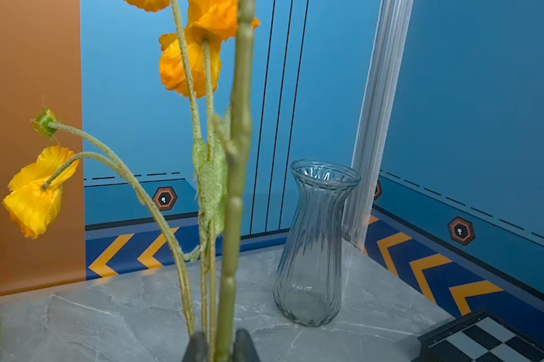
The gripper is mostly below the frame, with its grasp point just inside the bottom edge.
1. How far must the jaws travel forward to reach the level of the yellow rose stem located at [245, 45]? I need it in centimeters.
2.0 cm
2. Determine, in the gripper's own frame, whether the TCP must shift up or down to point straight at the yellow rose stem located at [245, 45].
up
